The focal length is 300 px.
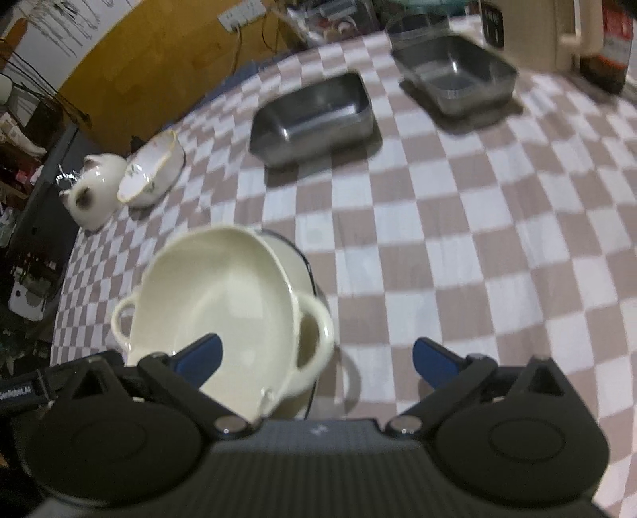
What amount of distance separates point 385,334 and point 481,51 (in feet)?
1.04

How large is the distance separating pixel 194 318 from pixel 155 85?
1149 mm

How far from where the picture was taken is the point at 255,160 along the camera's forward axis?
329 mm

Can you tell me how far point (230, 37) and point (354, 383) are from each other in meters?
1.20

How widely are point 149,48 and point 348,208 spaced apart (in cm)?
115.2

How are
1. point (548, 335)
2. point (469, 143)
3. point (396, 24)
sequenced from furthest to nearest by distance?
point (396, 24)
point (469, 143)
point (548, 335)

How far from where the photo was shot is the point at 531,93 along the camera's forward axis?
0.22 meters

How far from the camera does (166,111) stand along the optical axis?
3.306 feet

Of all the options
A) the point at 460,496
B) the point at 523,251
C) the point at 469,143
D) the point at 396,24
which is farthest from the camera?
the point at 396,24

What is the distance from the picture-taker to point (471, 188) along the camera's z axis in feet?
0.71

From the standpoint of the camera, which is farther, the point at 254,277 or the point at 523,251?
the point at 254,277

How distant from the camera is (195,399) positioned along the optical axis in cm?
6.5

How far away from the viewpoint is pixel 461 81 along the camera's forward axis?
0.26 metres

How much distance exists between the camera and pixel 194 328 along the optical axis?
0.26 meters

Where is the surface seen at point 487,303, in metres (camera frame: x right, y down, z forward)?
(0.116, 0.023, 0.180)

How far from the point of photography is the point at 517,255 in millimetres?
181

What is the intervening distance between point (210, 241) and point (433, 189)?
0.19 meters

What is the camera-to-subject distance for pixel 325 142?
0.27 meters

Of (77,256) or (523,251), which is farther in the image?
(77,256)

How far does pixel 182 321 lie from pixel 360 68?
0.39m

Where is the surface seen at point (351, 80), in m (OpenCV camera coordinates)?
(0.036, -0.215, 0.284)

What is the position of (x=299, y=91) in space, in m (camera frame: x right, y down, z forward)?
(-0.024, -0.211, 0.302)

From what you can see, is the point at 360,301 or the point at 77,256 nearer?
the point at 360,301
